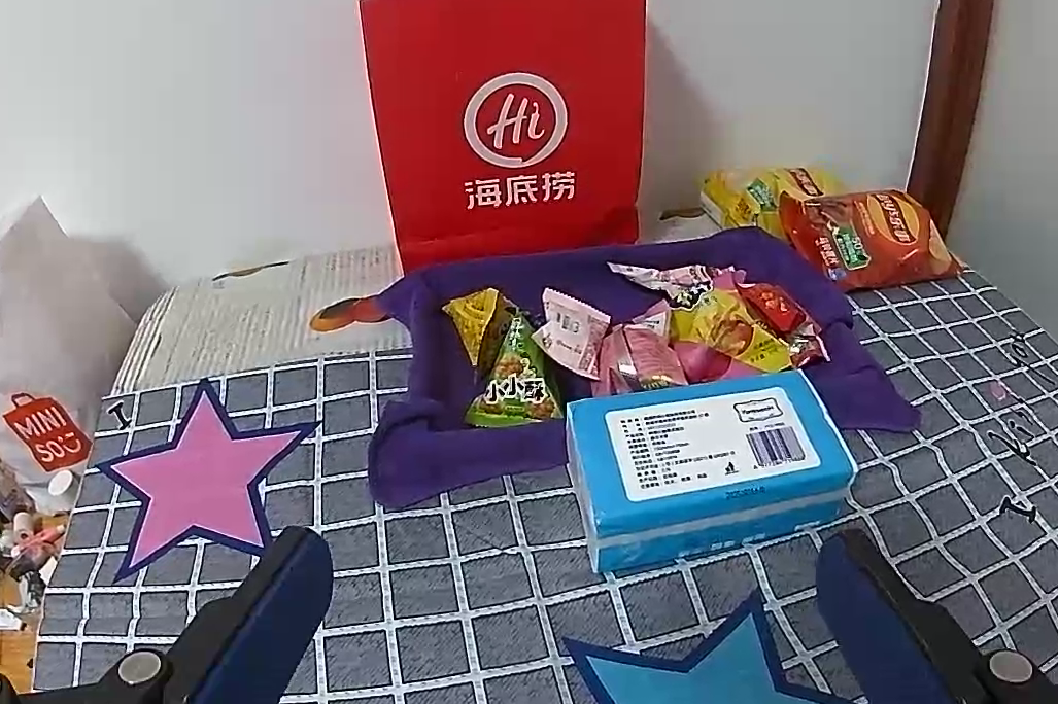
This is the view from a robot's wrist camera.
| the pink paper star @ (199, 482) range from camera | 389 millimetres |
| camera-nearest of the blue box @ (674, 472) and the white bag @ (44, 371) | the blue box |
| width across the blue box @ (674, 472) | 98 millimetres |
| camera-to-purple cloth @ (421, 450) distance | 379 millimetres |
